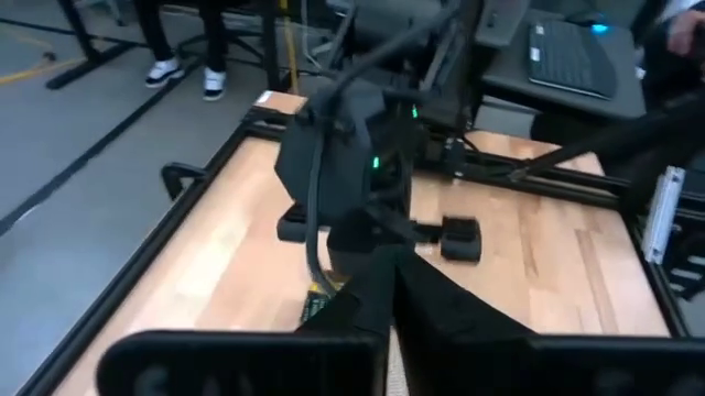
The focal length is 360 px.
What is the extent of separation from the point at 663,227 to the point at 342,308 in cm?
70.2

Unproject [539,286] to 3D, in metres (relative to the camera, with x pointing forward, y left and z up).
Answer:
(0.518, -0.268, -0.124)

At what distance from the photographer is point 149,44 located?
2322 millimetres

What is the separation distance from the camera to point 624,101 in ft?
2.589

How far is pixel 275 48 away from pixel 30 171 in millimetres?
1432

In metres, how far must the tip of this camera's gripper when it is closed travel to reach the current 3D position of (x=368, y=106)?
0.121

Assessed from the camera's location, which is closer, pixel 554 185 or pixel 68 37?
pixel 554 185

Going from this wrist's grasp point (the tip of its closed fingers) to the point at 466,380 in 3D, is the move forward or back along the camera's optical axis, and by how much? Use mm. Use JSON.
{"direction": "back", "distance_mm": 60}

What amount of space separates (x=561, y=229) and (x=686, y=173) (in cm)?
20.2

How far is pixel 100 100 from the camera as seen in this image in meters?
2.206

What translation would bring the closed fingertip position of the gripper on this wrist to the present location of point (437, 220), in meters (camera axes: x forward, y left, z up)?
(0.485, -0.126, -0.012)

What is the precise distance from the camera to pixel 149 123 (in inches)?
82.01

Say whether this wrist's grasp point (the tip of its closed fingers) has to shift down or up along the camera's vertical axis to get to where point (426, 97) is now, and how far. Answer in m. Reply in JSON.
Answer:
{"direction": "up", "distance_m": 0.087}

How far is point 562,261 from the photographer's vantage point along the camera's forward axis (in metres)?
0.555

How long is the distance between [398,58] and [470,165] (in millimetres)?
475

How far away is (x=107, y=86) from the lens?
7.664ft

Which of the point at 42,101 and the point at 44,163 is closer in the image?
the point at 44,163

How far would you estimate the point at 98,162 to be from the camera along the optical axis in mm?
1823

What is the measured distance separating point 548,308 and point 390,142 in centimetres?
40.4

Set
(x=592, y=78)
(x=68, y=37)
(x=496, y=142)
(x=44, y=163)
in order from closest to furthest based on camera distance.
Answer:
(x=496, y=142)
(x=592, y=78)
(x=44, y=163)
(x=68, y=37)

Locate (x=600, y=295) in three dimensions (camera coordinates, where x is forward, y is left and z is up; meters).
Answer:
(0.516, -0.358, -0.137)

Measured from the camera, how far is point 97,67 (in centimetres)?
249.8

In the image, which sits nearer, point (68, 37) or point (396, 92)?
point (396, 92)

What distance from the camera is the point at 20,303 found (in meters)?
1.278

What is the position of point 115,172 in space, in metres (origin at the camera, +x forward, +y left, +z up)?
(1.781, 1.211, 0.149)

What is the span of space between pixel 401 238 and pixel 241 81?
254.0 cm

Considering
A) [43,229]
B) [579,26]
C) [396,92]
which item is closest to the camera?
[396,92]
